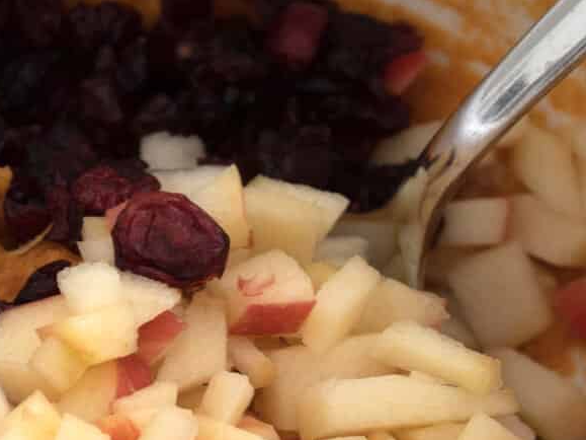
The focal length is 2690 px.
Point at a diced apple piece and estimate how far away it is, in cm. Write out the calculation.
Location: (388, 406)
Endpoints: (297, 412), (511, 396)
Apparent span = sqrt((511 - 297)^2 + (412 - 396)^2) = 215 px
Real span: about 2.6 cm
Depth = focal length * real span / apparent span = 2690 * 2.6 / 215 = 32.5 cm
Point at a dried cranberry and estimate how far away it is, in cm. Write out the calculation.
Location: (169, 239)
Endpoints: (114, 220), (226, 260)
Apparent span = sqrt((226 - 114)^2 + (260 - 220)^2) = 119 px
Real span: about 1.4 cm
Depth = focal length * real span / apparent span = 2690 * 1.4 / 119 = 31.6 cm
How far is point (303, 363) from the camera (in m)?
0.33
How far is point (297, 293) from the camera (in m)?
0.33
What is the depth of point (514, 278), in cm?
35.2
